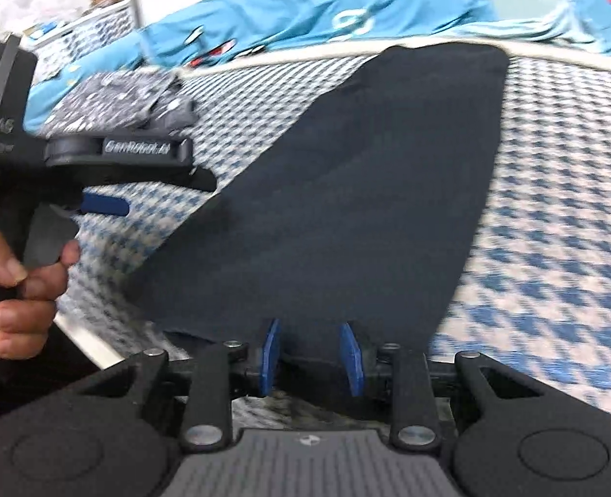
Input: Can you measure point (x=358, y=168) to point (x=296, y=170), in centimetres? Digits only.
Output: 5.2
Input: How far does the camera sit from point (x=476, y=281), in centimetres? Digits only.
Output: 18.4
Input: Looking at this photo, what's the depth of point (x=456, y=189), in centimetres? Digits only.
Output: 24.0
Input: what depth is point (x=427, y=218) at
(Unit: centimetres) Digits only.
Output: 22.5
